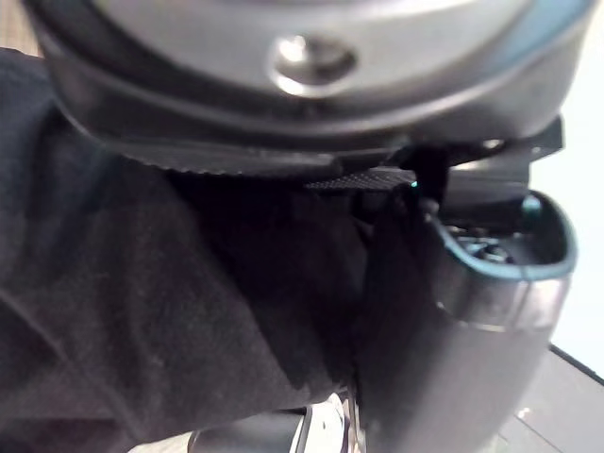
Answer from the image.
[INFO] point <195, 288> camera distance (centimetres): 8
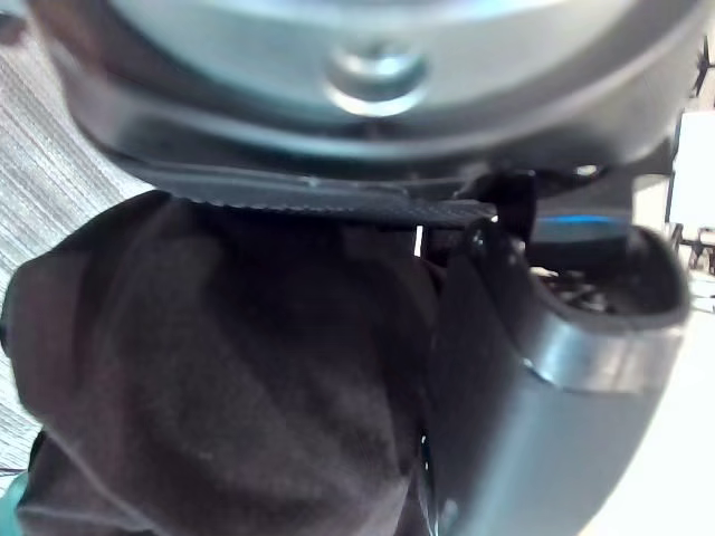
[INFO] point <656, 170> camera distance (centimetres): 6
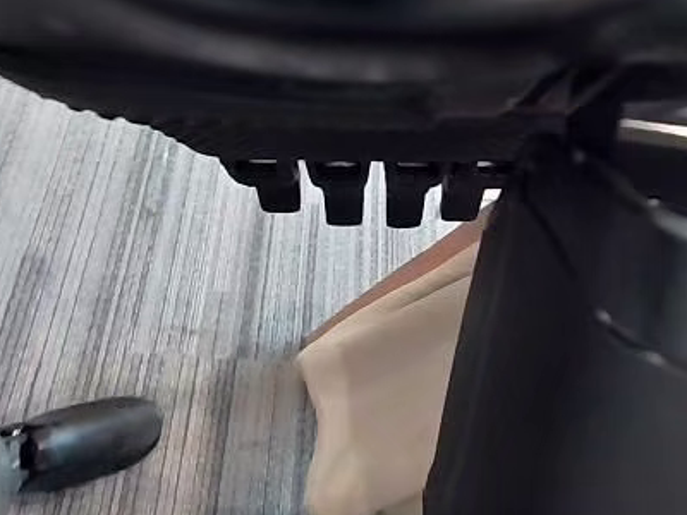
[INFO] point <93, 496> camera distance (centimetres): 54
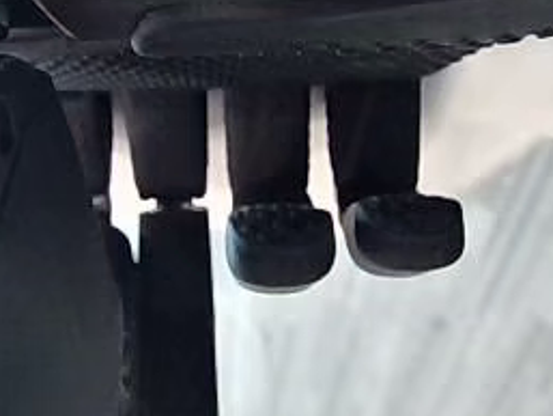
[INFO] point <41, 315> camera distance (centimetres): 6
